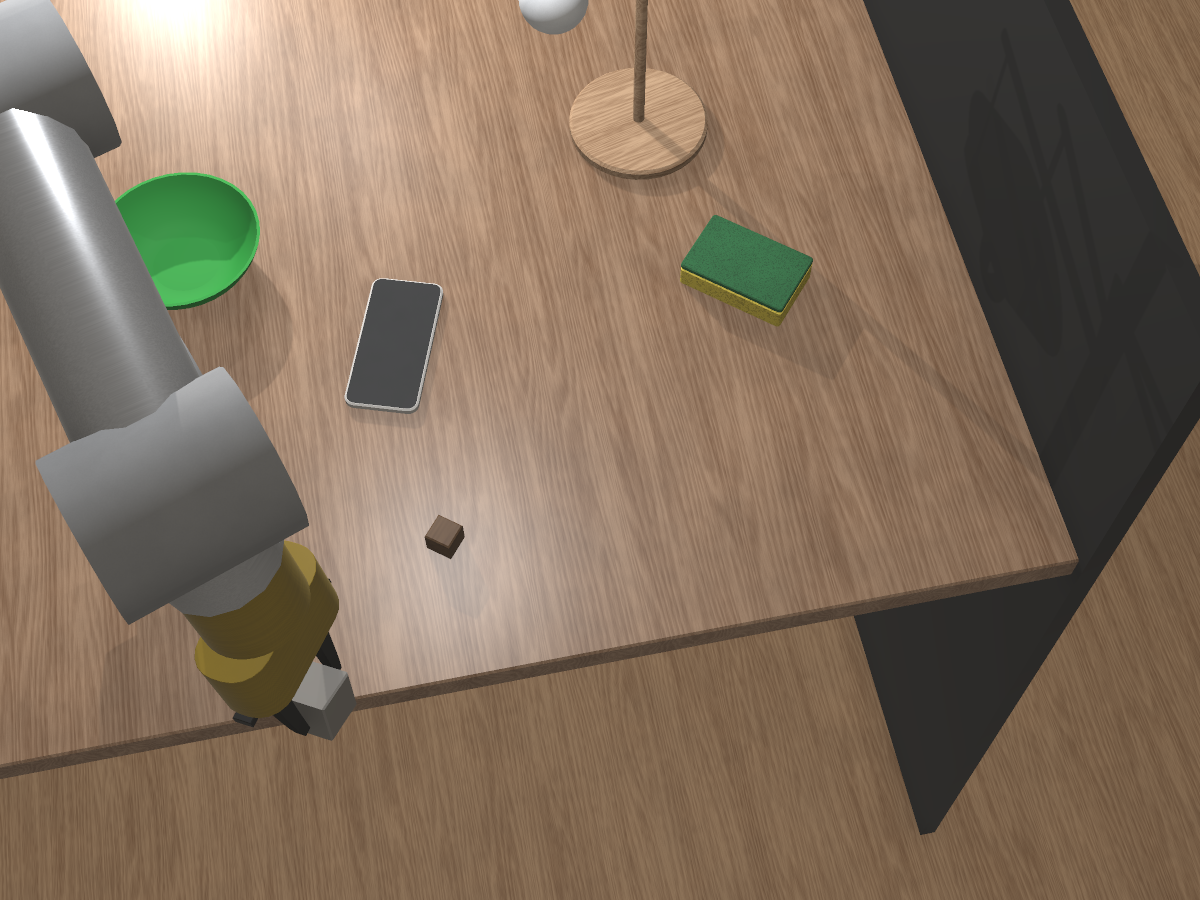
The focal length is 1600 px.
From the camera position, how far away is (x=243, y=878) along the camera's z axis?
6.913 ft

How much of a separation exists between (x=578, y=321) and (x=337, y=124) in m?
0.352

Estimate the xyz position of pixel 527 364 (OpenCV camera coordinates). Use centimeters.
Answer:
(-6.9, -8.1, 150.9)

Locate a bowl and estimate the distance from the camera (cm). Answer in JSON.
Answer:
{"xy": [191, 235], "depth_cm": 158.0}

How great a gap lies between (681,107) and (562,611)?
22.42 inches

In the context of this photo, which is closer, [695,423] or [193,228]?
[695,423]

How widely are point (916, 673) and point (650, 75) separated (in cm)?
82.9

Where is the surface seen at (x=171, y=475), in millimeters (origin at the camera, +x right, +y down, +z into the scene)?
(-226, 13, 843)

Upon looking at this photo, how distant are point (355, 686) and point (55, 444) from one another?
0.377 m

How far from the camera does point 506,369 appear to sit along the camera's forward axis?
150.7 cm

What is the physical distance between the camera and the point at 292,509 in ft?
2.874

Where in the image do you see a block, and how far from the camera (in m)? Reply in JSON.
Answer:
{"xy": [325, 700], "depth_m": 1.079}

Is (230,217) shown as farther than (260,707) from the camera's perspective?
Yes

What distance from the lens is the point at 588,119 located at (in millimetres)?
1638

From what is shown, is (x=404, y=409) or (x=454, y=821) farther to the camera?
(x=454, y=821)

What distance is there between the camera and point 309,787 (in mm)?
2167

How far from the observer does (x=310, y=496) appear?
1.441 metres

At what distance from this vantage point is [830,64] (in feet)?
5.549

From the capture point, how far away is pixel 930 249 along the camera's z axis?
5.160ft
